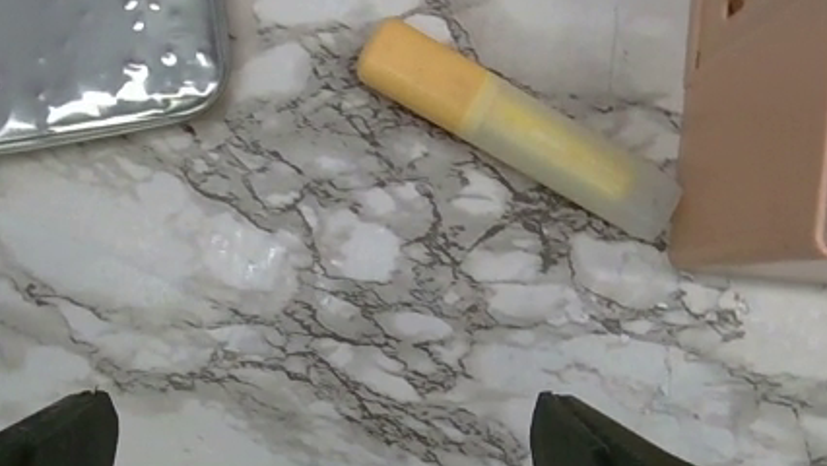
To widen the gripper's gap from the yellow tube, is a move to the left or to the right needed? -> left
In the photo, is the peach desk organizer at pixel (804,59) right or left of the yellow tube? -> right
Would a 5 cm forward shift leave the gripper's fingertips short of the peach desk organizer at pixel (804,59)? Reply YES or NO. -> YES
